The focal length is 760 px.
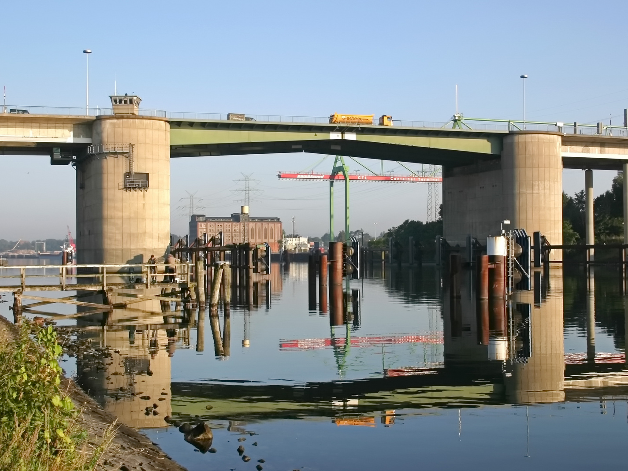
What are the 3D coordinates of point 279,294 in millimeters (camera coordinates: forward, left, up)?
(54694, 2477, -4226)

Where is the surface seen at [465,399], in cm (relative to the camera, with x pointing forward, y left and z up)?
(1608, -322, -350)

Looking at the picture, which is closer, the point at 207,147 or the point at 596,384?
the point at 596,384

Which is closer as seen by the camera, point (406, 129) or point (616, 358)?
point (616, 358)

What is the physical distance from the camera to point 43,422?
8.93 m

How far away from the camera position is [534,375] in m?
18.8

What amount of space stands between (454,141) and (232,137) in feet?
73.3

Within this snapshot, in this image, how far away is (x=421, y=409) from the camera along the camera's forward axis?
1529cm

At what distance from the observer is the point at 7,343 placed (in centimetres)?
1494

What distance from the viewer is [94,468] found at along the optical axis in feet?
28.2

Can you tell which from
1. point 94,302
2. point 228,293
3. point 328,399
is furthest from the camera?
point 228,293

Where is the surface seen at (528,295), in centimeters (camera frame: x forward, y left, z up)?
(4485, -1275, -359)

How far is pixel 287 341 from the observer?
26.6m

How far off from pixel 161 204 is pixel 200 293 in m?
29.5

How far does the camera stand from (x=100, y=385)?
1798cm

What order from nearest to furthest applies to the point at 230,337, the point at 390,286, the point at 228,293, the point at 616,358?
the point at 616,358 → the point at 230,337 → the point at 228,293 → the point at 390,286

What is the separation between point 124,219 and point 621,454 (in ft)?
184

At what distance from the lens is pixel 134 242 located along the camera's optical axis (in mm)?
63694

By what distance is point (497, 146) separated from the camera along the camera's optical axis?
7787 cm

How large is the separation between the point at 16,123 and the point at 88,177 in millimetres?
7506

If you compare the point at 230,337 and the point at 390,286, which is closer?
the point at 230,337

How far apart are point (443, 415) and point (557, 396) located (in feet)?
10.4

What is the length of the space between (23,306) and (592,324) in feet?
84.0
